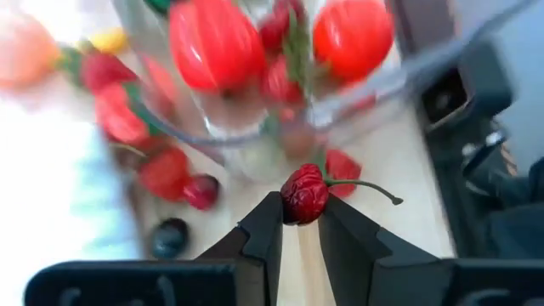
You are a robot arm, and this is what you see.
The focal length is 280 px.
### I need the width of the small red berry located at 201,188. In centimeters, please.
2.1 cm

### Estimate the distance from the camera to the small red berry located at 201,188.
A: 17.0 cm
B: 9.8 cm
A

